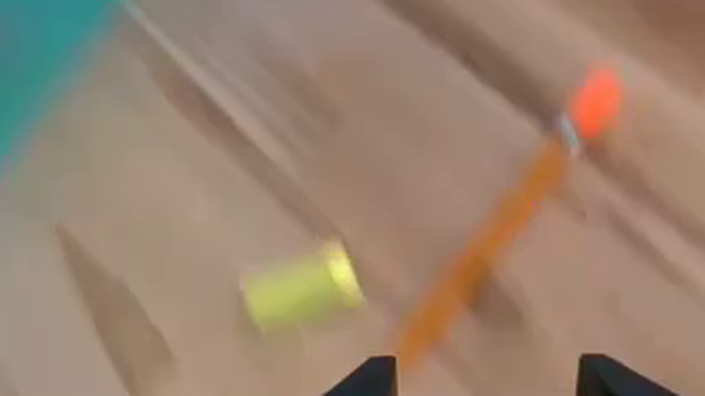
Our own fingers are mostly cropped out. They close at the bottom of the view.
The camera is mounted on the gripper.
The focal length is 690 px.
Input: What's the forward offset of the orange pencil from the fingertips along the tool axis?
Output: About 6.2 in.
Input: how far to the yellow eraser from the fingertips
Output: About 7.6 in.
